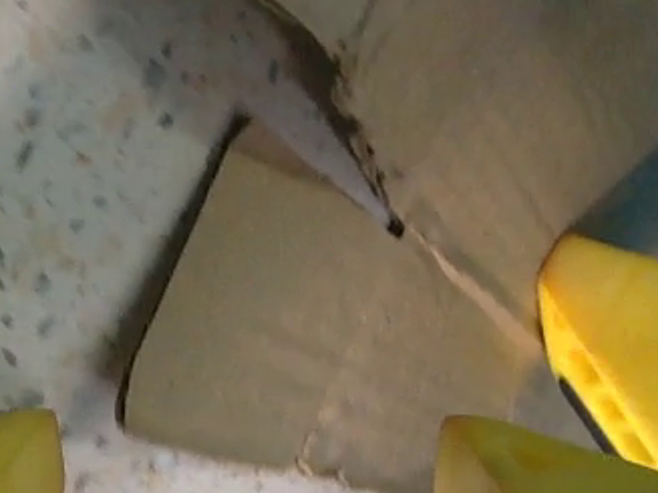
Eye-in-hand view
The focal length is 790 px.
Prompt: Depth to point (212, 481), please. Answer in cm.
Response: Somewhere near 12.8 cm.

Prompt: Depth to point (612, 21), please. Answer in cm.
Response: Somewhere near 18.7 cm.

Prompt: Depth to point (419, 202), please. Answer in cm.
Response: Somewhere near 14.6 cm.

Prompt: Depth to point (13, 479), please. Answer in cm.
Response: Somewhere near 7.5 cm.

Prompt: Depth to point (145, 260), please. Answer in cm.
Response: Somewhere near 9.9 cm.

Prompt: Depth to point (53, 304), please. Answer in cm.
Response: Somewhere near 9.0 cm.

